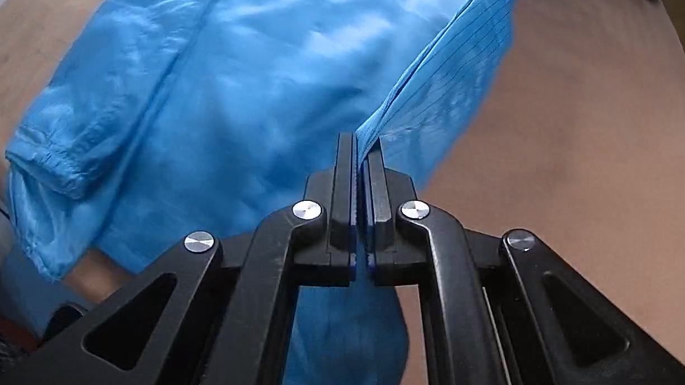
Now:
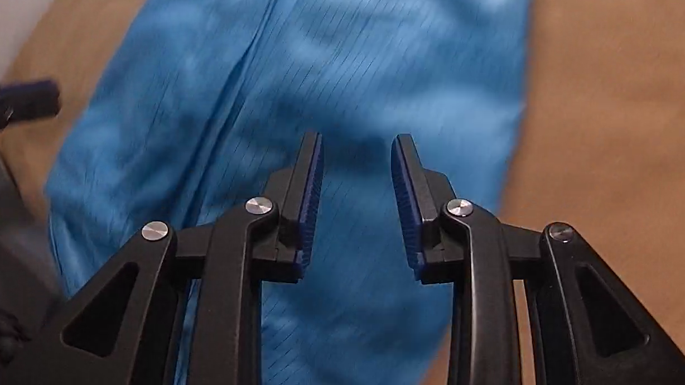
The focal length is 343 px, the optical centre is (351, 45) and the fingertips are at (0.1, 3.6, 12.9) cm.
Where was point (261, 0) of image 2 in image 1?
[196, 12]
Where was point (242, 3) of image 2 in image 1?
[181, 13]
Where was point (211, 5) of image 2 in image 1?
[155, 12]
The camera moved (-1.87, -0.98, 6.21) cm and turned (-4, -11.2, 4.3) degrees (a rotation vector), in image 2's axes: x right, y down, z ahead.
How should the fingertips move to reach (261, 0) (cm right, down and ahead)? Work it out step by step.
In image 1: (196, 12)
Lens distortion: small
With the camera's turn undone = (196, 12) rotated by (4, 11.2, -4.3) degrees = (267, -1)
Disparity in x = 267 − 261 = 6 px, too small to triangulate
Depth by eye ≈ 23.9 cm
Right of the camera ≈ -6.5 cm
Down from the camera ≈ -3.3 cm
From the fingertips = (right, down, depth) − fingertips = (-6.5, -3.3, 23.9) − (0.1, 3.6, 12.9) = (-6.6, -6.9, 11.0) cm
Between the fingers? no
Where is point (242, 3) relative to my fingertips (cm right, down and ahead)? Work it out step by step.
In image 1: (181, 13)
Lens distortion: too large to triangulate
Depth by eye ≈ 24.2 cm
Right of the camera ≈ -8.0 cm
Down from the camera ≈ -3.1 cm
From the fingertips = (right, down, depth) − fingertips = (-8.0, -3.1, 24.2) − (0.1, 3.6, 12.9) = (-8.1, -6.7, 11.3) cm
Between the fingers? no
